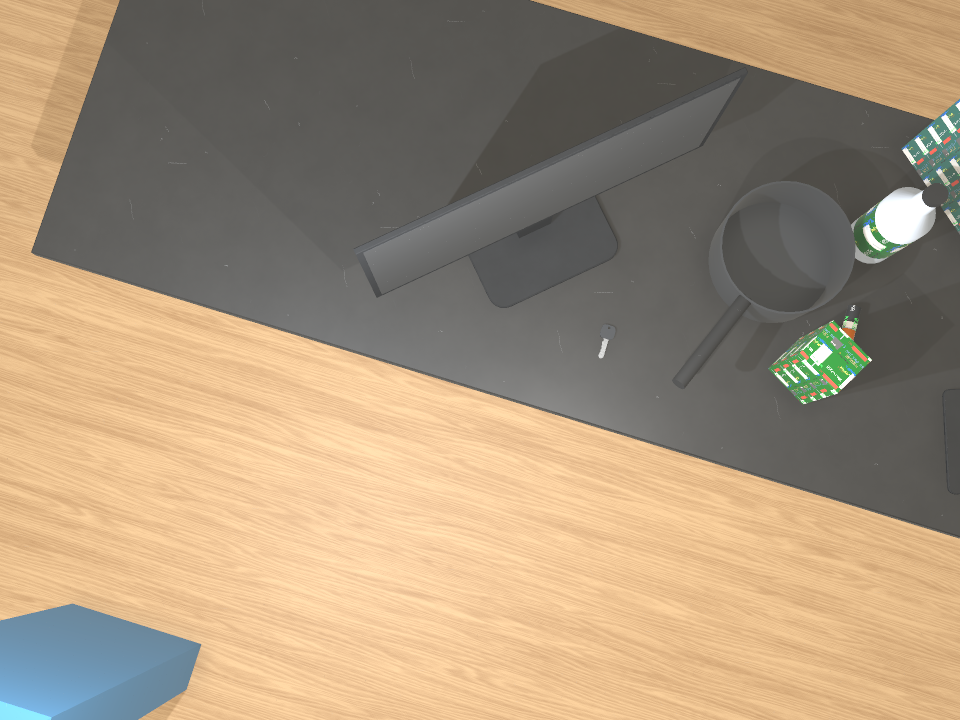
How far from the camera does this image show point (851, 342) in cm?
182.9

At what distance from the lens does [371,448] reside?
2742 millimetres

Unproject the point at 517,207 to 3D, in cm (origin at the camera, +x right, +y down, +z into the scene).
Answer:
(5.0, -20.5, 175.6)

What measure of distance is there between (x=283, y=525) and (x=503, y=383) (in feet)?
2.916

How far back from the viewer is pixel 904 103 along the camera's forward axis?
282.8cm

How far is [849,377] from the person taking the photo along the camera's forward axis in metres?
1.823

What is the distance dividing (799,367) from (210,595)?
4.585ft

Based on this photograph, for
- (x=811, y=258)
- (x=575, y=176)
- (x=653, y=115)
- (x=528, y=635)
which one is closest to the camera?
(x=653, y=115)

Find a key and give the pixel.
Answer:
[606,337]

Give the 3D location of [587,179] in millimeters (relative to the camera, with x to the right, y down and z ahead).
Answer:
(147, -247, 1790)

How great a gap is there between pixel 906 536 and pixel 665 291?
3.371 feet

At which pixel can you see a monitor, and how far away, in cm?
(541, 197), 176.5 cm

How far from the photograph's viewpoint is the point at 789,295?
79.99 inches

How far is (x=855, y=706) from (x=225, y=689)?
1.295 metres

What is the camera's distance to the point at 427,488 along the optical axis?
2733 mm

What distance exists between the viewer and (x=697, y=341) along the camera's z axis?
6.652ft

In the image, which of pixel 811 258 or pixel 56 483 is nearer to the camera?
pixel 811 258

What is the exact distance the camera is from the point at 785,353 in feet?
6.551

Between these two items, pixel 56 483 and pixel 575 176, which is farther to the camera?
pixel 56 483
